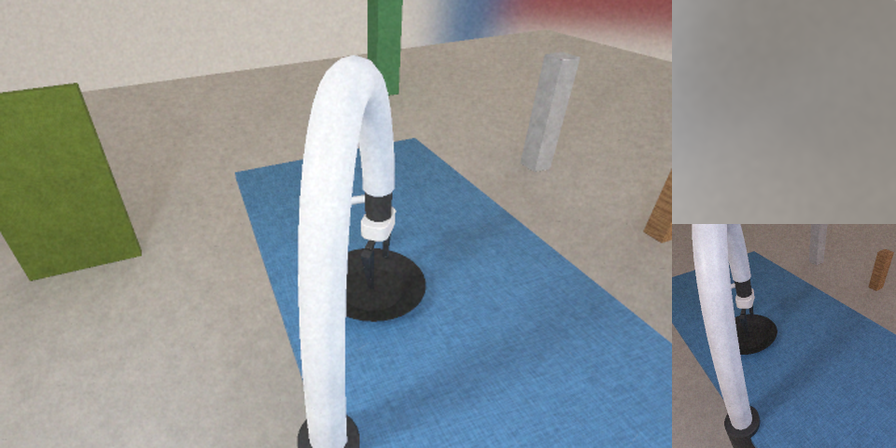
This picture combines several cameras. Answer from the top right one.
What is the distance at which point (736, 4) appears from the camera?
5.62 inches

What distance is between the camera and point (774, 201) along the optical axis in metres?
0.178

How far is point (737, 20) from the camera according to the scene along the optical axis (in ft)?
0.476

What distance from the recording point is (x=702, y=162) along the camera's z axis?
0.168 metres

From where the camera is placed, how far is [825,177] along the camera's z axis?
0.570 ft

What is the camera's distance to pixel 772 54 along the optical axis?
151 millimetres

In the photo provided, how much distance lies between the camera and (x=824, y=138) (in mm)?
166
